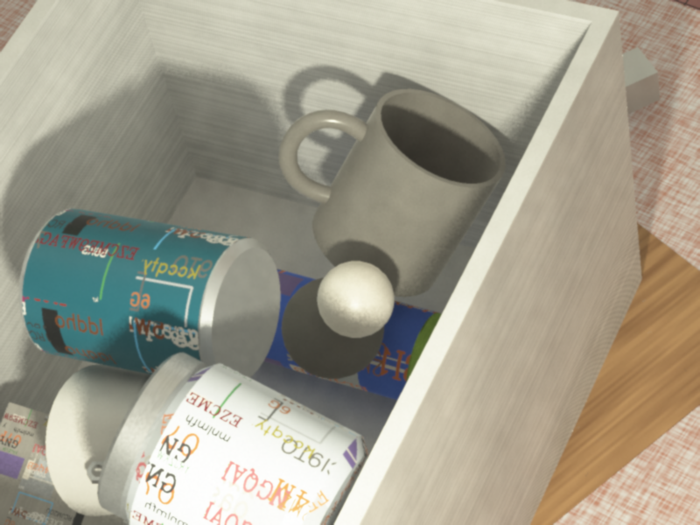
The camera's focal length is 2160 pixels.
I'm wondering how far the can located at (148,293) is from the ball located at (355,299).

approx 12.8 centimeters

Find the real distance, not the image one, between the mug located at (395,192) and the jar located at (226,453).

Estimated: 24.2 centimeters.

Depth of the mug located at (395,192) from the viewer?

112.8 centimeters from the camera.

